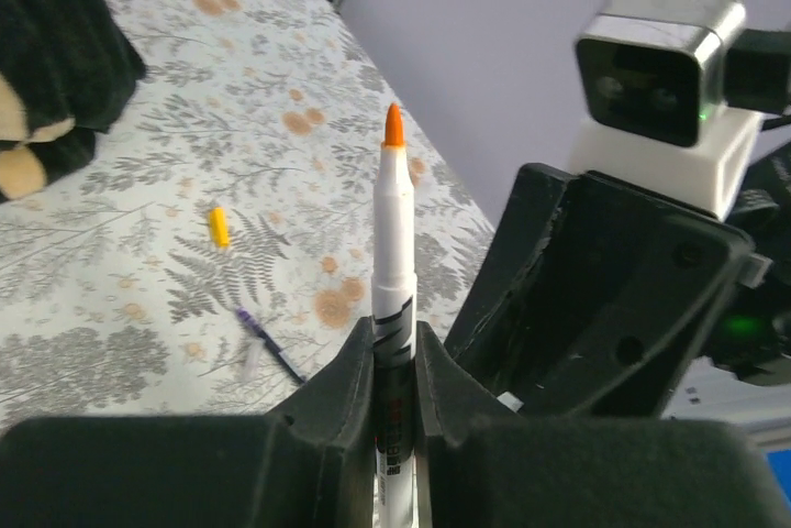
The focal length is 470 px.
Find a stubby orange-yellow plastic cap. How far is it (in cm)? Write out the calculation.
Location: (219, 227)
Opposite edges: (215, 207), (223, 248)
Apparent size = sqrt((223 - 215)^2 + (248 - 207)^2) = 42 px
True size: about 4.4 cm
Depth = focal length * true size / apparent size = 470 * 4.4 / 42 = 49.2 cm
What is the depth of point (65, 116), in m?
0.356
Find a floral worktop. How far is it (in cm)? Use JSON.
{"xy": [70, 351], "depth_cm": 35.6}
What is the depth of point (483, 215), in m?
0.794
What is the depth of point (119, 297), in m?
0.394
